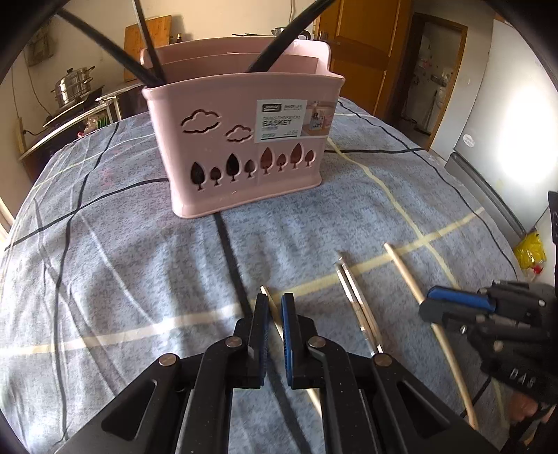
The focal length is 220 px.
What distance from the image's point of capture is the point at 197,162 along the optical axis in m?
0.138

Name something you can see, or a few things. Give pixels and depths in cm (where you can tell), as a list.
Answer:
- yellow bag [530,248]
- wooden door [362,52]
- steel pot [73,83]
- pink utensil basket [237,139]: 13.7 cm
- wooden chopstick [275,316]: 12.3 cm

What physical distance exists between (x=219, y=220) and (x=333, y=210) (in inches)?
3.82

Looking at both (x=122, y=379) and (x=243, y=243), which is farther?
(x=243, y=243)

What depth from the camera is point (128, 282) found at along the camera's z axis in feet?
0.407

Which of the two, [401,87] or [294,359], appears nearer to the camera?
[294,359]

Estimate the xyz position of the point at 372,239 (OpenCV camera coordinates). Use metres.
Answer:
(0.080, -0.005, 0.166)

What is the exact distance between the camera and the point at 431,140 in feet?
6.450

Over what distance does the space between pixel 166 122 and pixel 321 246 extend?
0.453ft

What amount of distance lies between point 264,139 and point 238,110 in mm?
33

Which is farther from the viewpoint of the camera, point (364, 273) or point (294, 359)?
point (364, 273)

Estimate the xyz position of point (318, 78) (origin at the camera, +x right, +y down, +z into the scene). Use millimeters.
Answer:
(30, -117, 115)

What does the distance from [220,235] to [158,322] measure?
7.7cm

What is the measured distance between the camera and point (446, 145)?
1.775 m

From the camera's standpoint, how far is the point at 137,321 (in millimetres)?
110

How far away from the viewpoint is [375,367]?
0.062 metres

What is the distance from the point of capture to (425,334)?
0.118 metres

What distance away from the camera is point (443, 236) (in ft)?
0.574
